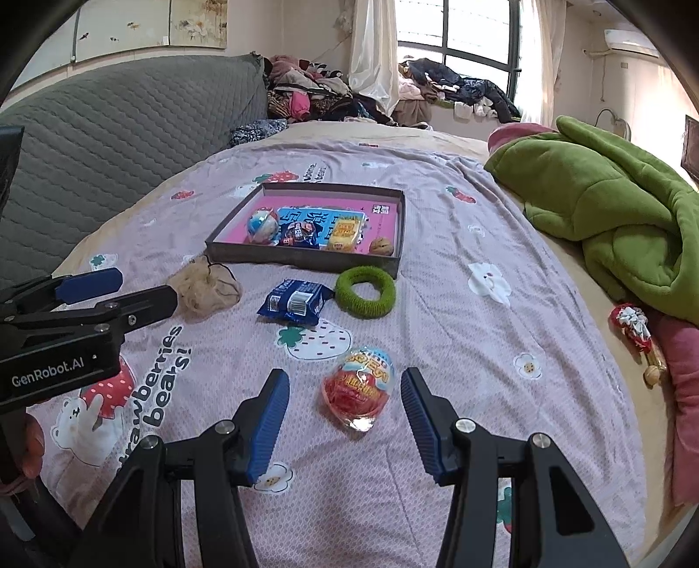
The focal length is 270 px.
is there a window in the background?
yes, there is
Measured from the camera, is pixel 473,101 farther than pixel 316,304? True or false?
True.
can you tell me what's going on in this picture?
black gripper jaws with blue tips reach over a bed where a few small items and a shallow tray are laid out on a printed sheet.
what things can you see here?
a tray, wrapped snacks, a green ring, a tan bundle, a green blanket, piles of clothes, curtains and gripper jaws
Which of the red-and-blue foil-wrapped toy egg at 358,388 and the lilac strawberry-print bedsheet at 459,349 is at the front, depth-wise?
From the camera's viewpoint, the closer of the red-and-blue foil-wrapped toy egg at 358,388 and the lilac strawberry-print bedsheet at 459,349 is the red-and-blue foil-wrapped toy egg.
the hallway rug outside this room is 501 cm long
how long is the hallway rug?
501 cm
Pixel 386,432 is how far from the camera?
The distance from the camera to pixel 386,432 is 19.9 cm.
Pick the nearer of pixel 497,140 and pixel 361,420.
From the camera's viewpoint, the closer of pixel 497,140 and pixel 361,420 is pixel 361,420.
